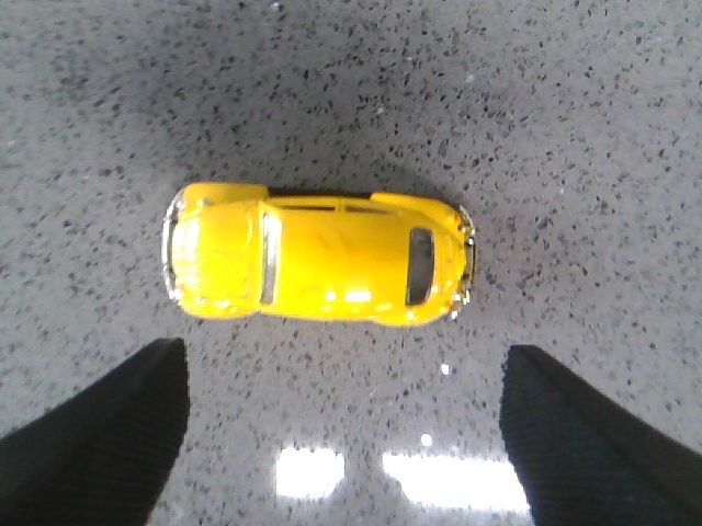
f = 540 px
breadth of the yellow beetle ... 4 cm
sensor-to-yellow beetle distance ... 18 cm
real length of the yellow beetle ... 12 cm
